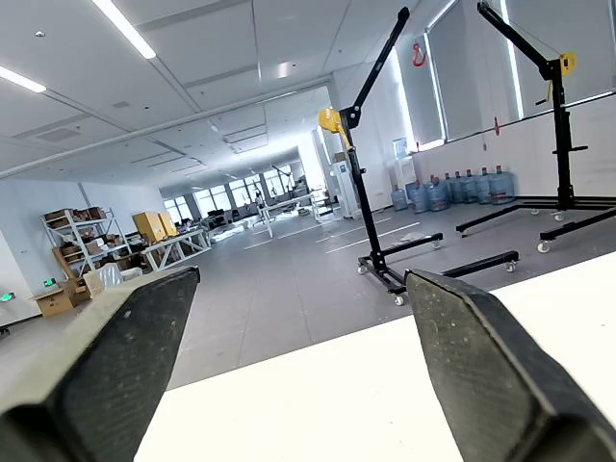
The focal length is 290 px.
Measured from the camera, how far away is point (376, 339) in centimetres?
38.5

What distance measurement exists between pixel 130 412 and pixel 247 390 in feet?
1.09

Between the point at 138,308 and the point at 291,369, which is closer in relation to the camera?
the point at 138,308

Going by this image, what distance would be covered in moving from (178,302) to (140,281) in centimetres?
1.3

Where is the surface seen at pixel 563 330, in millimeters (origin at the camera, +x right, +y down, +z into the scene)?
(264, 80, 301)

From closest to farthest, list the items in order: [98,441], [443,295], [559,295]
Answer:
[98,441] < [443,295] < [559,295]

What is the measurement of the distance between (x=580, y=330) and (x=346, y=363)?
0.24 m

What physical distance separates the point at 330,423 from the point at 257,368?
0.16 metres

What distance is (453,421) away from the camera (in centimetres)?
7.1

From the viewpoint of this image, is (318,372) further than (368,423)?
Yes

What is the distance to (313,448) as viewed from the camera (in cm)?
25.8

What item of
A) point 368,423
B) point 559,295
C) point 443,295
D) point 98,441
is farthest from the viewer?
point 559,295

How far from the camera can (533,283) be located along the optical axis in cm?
39.8

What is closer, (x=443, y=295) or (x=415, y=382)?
(x=443, y=295)

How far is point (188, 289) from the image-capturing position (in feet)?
0.28

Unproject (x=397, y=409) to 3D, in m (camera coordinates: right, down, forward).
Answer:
(0.083, 0.145, 0.271)

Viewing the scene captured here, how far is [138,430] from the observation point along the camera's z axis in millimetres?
64

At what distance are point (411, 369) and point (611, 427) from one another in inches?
11.77

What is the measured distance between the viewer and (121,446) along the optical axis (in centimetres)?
5.9

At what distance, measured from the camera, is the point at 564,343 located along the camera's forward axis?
0.28 meters

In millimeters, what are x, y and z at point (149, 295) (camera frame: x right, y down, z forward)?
(-37, 10, 68)

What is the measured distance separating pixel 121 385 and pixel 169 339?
0.02 m

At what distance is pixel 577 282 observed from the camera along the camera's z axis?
0.37 m
